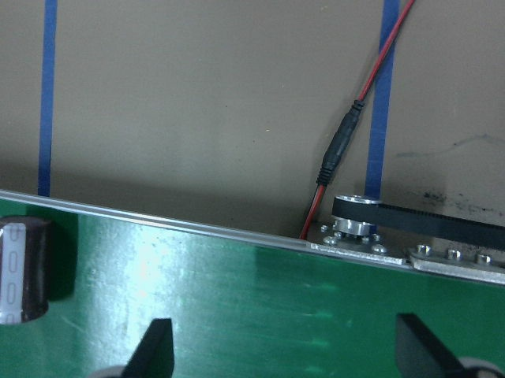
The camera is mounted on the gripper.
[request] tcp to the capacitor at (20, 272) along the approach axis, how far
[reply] About 3.8 cm along the axis.
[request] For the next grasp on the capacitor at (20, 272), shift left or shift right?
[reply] Left, as far as I can tell.
